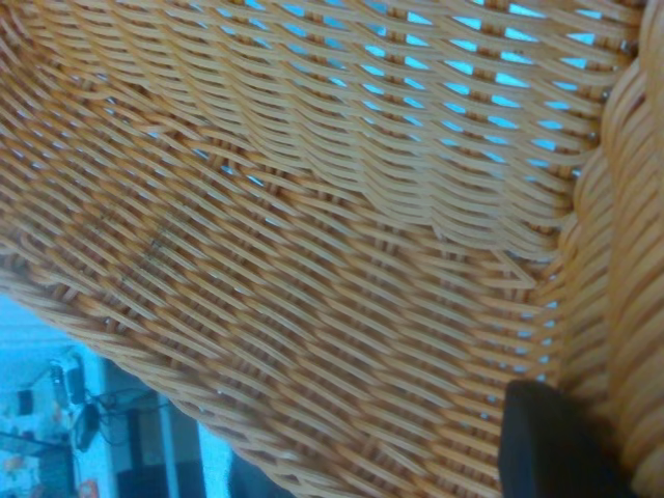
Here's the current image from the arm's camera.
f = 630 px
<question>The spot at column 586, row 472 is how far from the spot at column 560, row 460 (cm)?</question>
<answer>0.4cm</answer>
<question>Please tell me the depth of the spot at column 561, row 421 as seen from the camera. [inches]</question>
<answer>4.1in</answer>
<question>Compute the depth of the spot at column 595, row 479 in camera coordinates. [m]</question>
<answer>0.088m</answer>
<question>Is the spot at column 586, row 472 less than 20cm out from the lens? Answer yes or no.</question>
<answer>yes</answer>
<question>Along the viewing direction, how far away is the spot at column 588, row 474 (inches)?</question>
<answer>3.5in</answer>
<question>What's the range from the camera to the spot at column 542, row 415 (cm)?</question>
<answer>10.6cm</answer>
